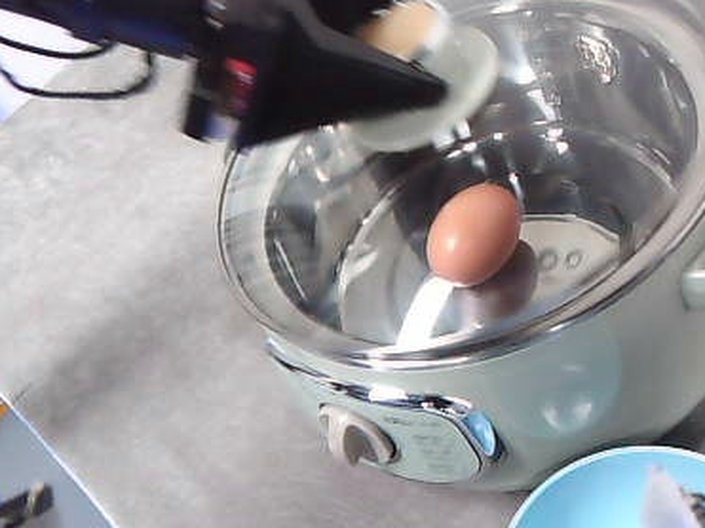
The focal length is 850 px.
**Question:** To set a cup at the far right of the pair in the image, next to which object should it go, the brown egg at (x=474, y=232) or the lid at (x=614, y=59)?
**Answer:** the lid

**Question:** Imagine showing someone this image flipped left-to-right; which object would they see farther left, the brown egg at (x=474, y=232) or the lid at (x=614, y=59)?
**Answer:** the lid

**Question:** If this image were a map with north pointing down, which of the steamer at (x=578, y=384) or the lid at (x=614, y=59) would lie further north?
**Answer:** the steamer

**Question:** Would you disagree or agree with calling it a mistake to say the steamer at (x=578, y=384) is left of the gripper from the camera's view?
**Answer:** agree

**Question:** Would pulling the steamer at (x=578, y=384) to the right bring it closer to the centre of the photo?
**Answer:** no

